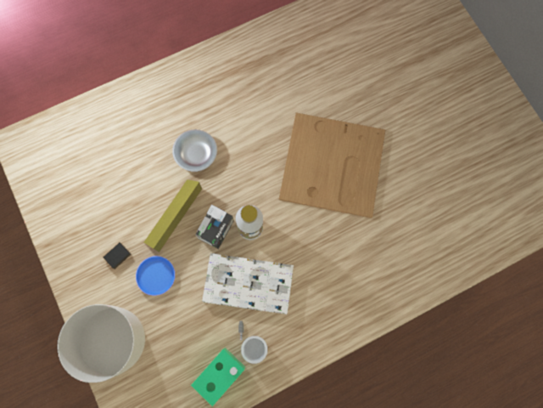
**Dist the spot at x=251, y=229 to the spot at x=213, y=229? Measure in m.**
0.087 metres

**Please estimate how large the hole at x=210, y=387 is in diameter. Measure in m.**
0.017 metres

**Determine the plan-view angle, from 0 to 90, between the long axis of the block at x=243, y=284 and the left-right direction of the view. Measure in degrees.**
8°

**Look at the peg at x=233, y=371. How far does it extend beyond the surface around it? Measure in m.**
0.010 metres

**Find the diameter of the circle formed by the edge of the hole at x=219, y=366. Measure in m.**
0.014 metres

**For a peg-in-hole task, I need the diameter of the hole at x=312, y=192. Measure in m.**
0.023 metres

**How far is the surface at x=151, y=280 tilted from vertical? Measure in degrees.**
90°

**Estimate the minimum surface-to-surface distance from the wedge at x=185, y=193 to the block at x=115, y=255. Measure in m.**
0.031 metres

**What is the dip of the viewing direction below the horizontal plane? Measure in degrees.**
76°

